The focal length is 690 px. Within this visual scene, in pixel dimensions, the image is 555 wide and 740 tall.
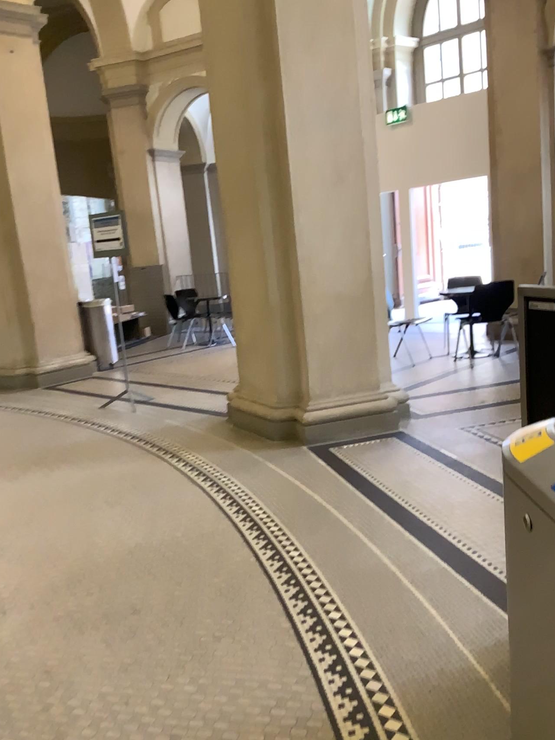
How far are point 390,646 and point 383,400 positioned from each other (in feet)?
8.84

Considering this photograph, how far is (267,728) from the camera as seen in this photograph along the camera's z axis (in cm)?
202

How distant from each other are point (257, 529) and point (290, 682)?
1245mm

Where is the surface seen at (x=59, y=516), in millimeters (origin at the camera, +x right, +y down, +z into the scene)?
(-1220, 823, 3863)

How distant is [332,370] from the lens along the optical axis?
4.84 meters

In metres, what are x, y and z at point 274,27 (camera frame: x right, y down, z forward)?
(-0.02, -2.18, 4.40)

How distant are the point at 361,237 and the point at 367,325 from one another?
1.99 ft

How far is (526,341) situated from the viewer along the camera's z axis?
2.14 metres

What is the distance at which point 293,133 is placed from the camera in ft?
15.1

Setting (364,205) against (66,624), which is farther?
(364,205)

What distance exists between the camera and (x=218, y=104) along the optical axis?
15.9ft

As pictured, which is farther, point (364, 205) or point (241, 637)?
point (364, 205)

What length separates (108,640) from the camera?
256cm

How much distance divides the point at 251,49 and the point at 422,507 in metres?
3.15

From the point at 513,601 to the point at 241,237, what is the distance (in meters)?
4.07

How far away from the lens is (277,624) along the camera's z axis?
8.46ft

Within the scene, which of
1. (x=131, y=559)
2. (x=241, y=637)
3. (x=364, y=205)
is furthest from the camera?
(x=364, y=205)

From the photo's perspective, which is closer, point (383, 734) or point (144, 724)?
point (383, 734)

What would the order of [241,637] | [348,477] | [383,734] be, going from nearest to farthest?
[383,734]
[241,637]
[348,477]

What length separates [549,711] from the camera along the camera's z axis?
106 centimetres

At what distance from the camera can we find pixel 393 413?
4.95 m

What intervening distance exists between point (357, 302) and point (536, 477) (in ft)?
12.3

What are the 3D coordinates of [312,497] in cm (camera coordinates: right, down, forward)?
(19, 70, 382)
